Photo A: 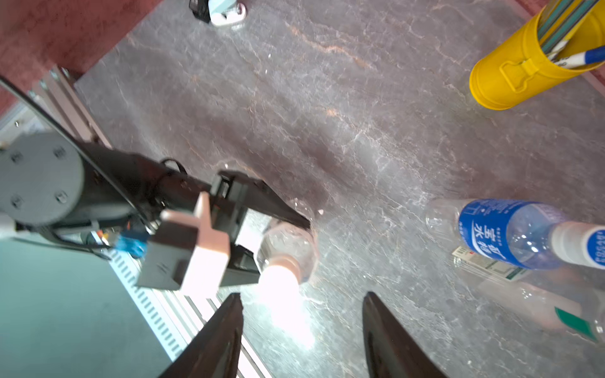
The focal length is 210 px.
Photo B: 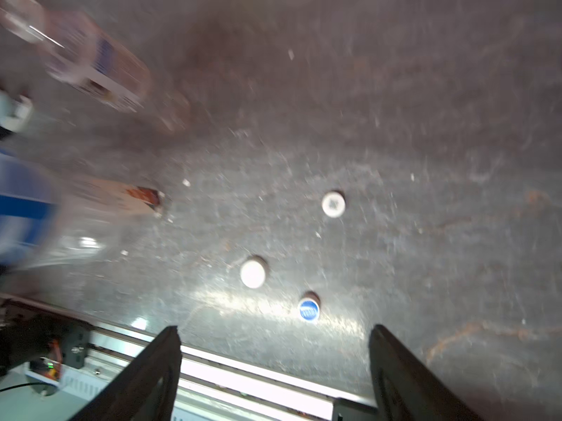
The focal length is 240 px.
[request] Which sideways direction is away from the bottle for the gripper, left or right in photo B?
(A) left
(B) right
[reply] (B)
